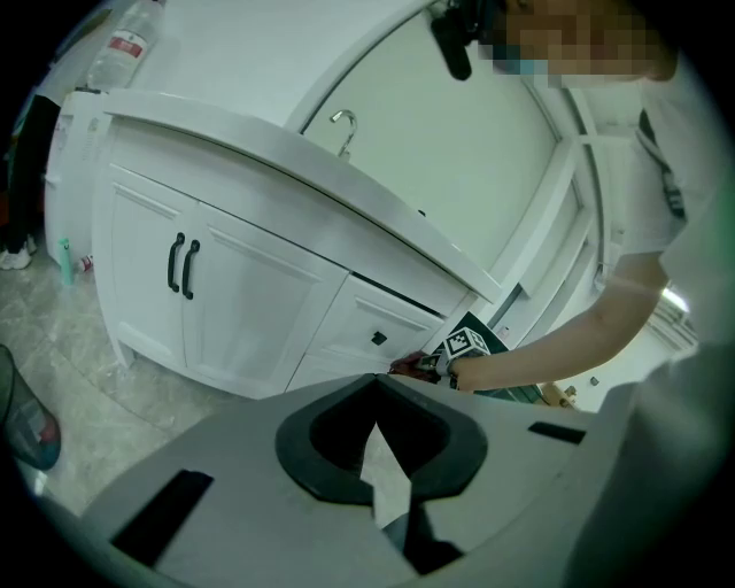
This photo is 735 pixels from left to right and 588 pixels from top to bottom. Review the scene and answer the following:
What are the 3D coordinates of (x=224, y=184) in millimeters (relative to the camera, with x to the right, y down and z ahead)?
(-227, -167, 195)

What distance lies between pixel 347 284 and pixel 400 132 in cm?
89.9

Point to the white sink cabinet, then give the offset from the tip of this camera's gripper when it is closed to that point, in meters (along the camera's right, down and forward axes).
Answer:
(252, 302), offset (-0.239, -0.032, 0.188)

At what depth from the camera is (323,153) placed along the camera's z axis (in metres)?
0.189

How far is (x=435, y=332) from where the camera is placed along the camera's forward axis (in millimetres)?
454

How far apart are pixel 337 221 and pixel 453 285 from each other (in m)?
0.292

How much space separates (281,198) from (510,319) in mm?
2533

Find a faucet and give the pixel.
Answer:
(353,122)

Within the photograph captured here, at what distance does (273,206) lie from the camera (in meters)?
0.234

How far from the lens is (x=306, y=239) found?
27.2 cm

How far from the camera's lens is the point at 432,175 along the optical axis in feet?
2.724

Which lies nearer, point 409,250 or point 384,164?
point 409,250

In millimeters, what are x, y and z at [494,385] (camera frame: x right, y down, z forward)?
(248, 189, 279)

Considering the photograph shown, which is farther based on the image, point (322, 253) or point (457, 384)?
point (457, 384)

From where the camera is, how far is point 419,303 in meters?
0.398

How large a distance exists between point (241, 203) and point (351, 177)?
0.583 feet

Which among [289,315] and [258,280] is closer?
[258,280]

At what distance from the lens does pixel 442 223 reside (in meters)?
0.982

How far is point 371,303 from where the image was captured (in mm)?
360
